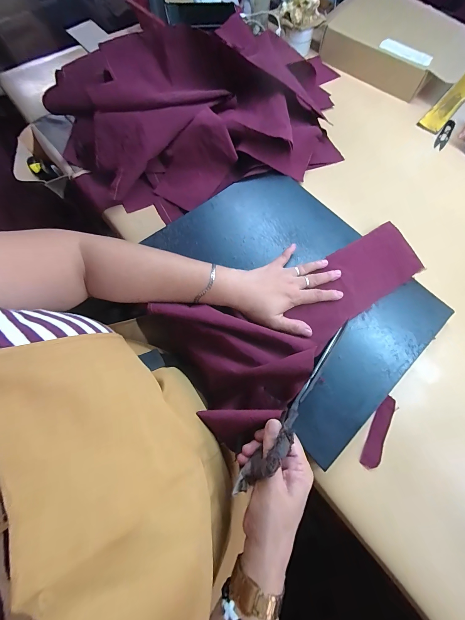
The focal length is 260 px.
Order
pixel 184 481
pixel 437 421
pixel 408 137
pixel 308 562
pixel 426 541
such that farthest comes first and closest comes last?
pixel 308 562
pixel 408 137
pixel 437 421
pixel 426 541
pixel 184 481

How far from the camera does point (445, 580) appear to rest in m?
0.32

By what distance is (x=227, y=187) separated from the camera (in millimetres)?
449

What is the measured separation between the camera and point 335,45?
1.688 feet

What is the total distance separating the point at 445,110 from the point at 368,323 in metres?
0.55

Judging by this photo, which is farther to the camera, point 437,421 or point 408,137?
point 408,137

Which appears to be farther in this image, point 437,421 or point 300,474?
point 437,421

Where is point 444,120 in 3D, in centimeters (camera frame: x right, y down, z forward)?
(46.6, -42.2, 49.3)

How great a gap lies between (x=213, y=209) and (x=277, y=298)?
0.20 metres

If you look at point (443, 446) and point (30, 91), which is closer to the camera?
point (443, 446)

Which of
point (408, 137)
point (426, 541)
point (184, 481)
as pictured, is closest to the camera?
point (184, 481)

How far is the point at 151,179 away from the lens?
0.46 metres

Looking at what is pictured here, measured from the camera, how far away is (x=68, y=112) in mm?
469

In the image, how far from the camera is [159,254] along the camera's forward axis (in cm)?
33.4

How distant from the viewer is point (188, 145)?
16.32 inches

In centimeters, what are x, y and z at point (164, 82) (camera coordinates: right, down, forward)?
(-12.3, -41.9, 42.7)

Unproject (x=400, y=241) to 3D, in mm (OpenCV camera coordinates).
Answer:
(270, -116, 392)

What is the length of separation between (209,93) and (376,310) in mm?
486

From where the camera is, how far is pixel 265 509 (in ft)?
0.91

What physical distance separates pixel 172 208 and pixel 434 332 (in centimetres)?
46.5

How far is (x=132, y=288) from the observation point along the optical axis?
0.33 meters

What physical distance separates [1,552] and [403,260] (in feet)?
1.58

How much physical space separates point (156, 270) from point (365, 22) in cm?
75.9
